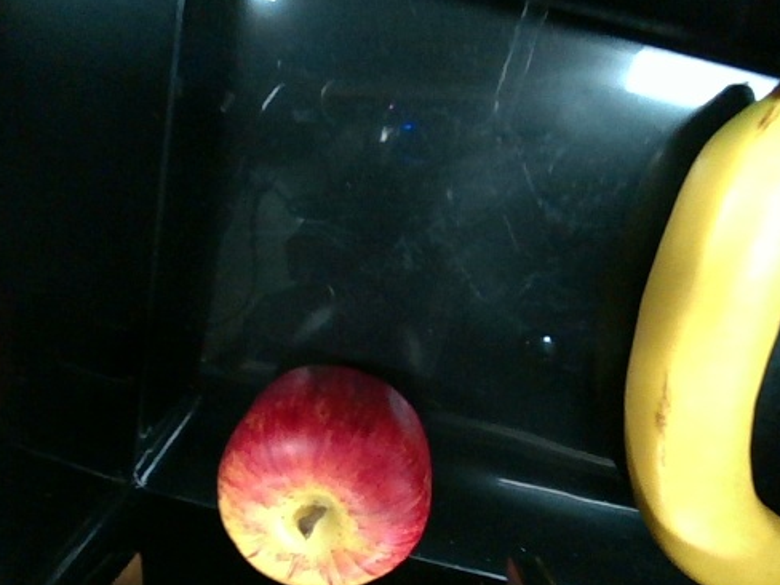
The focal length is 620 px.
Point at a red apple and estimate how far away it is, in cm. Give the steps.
Position in the image: (323, 477)
Edges: (218, 478), (430, 478)
Size in the image = 430 - 218 = 212 px
True size ≈ 6.8 cm
Distance = focal length × true size / size in the image = 620 × 6.8 / 212 = 19.9 cm
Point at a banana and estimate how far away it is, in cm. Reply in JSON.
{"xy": [726, 350], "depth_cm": 18.5}
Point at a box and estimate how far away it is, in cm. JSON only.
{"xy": [72, 285], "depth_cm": 18.2}
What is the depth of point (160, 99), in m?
0.20
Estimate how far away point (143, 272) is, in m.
0.23
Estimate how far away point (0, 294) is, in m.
0.15
